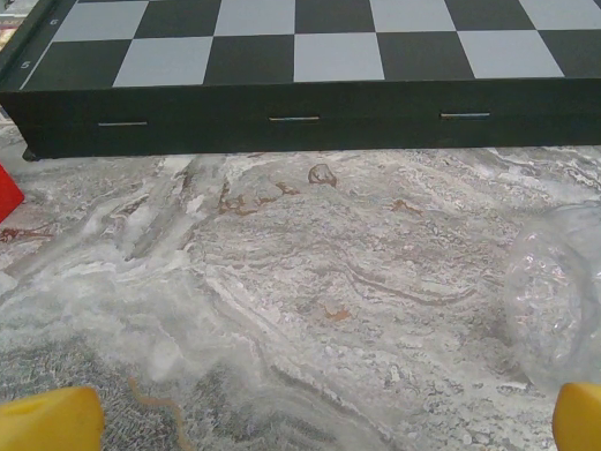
- The spot at pixel (382, 356) and the spot at pixel (324, 245): distance? (Unit: mm) Roughly is fine. Tell me briefly.
- That's roughly 55 millimeters.
- Using depth, how far is the spot at pixel (110, 202) from the spot at pixel (157, 232)? (Unit: mm) Roughly is fine. Tell me briefly.
- About 32 millimeters.
- Which one is farther, camera-wise: the spot at pixel (515, 59) or the spot at pixel (40, 385)? Tell me briefly.
- The spot at pixel (515, 59) is the more distant one.
- How far back from the lens is the spot at pixel (329, 245)? (Unit: mm) Roughly is fine. Tell me briefly.
- The spot at pixel (329, 245) sits about 193 millimeters away.
- The spot at pixel (110, 202) is how far from the camera? (Unit: mm) Roughly is fine. Tell me briefly.
- Around 215 millimeters.
